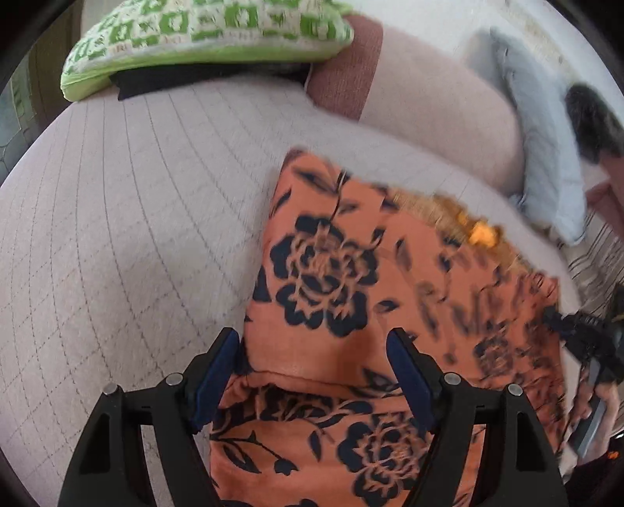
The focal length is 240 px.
Depth of pixel 379,285 from the viewer?
Answer:
Approximately 0.15m
What's the distance to pixel 264,379 from the camera position?
Answer:
Approximately 0.10m
Less than 0.3m from the camera: is that where pixel 228,318 is?
Answer:
Yes
Which object has the greater depth, pixel 357,252 or pixel 146,139?
Answer:
Pixel 146,139
need distance pixel 357,252 to pixel 264,379
Answer:
Approximately 0.10m
